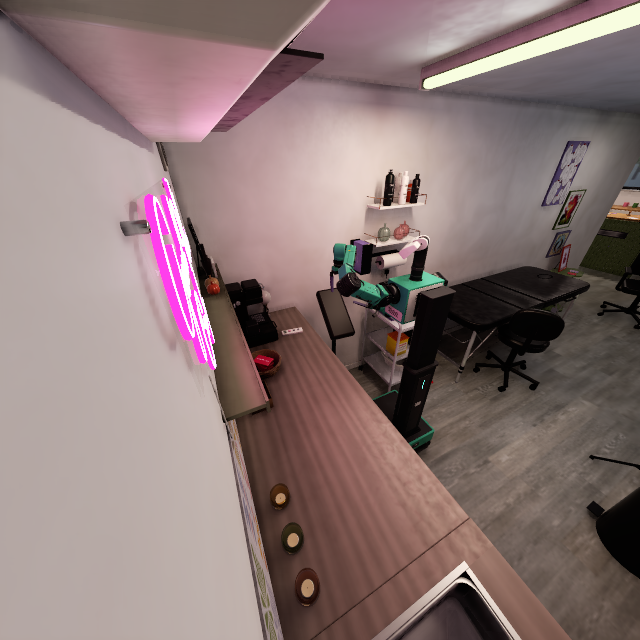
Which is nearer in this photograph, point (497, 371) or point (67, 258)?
point (67, 258)

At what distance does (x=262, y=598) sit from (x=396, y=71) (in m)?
2.037

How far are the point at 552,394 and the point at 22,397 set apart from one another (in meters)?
3.276

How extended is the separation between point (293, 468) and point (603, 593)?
5.840 ft

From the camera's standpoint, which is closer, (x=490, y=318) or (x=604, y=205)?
(x=490, y=318)

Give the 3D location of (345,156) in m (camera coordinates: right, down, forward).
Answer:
(0.166, -1.063, 1.621)

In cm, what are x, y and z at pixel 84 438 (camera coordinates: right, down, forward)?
(-8.8, 4.4, 9.4)

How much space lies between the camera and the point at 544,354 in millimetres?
2819

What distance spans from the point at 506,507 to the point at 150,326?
225.0 centimetres

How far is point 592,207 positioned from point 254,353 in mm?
4702

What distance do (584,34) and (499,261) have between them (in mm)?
2550

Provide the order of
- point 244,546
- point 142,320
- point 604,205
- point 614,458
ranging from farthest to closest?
point 604,205 > point 614,458 > point 244,546 > point 142,320

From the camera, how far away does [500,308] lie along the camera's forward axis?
2.284m

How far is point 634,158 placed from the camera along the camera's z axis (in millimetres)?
3169

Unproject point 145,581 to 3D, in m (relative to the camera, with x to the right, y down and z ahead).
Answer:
(-0.075, 0.113, 0.108)

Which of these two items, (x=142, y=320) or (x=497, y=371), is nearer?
(x=142, y=320)

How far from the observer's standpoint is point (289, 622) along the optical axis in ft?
2.033

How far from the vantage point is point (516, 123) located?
6.875ft

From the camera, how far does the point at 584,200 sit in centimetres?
312.7

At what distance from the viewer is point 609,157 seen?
2.919 meters

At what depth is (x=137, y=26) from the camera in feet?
0.423

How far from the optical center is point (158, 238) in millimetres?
247

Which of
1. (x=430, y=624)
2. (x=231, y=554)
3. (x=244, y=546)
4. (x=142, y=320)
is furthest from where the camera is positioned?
(x=430, y=624)
